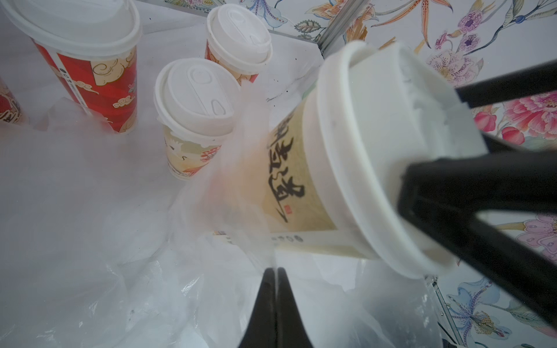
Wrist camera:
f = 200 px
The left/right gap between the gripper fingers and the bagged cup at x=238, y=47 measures 4.3 cm to the left.
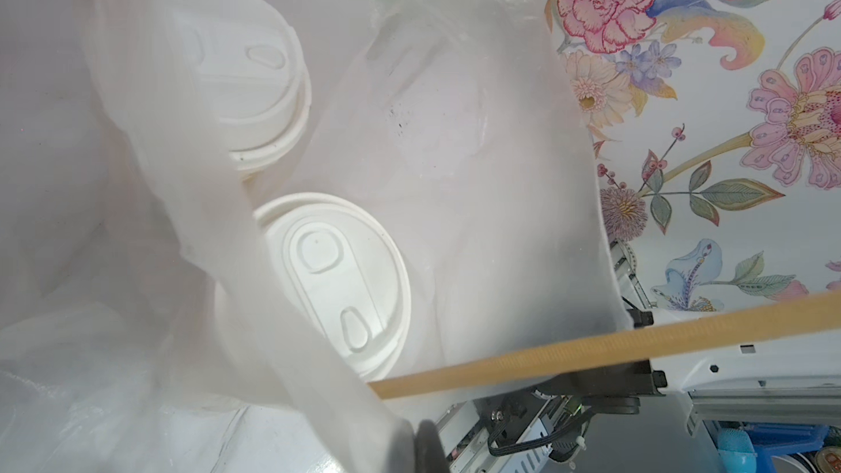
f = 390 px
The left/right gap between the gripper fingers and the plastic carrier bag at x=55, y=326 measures 22.9 cm to the left.
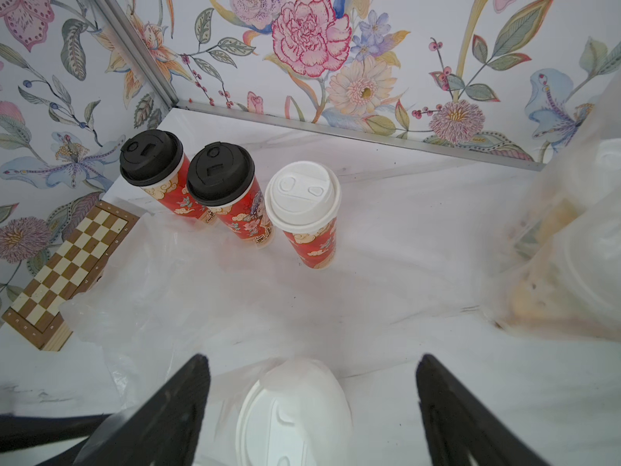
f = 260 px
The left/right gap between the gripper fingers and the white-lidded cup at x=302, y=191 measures 1.1 cm to the left.
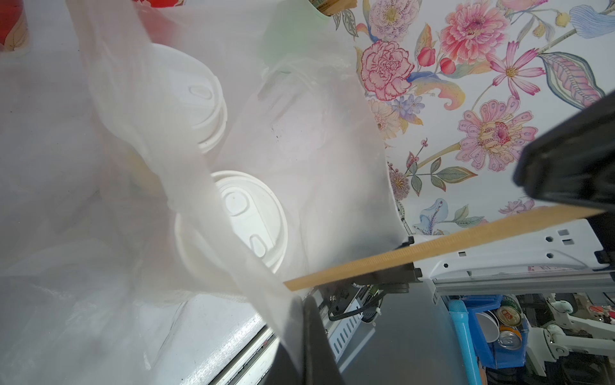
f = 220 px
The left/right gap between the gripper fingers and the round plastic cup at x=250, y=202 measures 3.7 cm to the left.
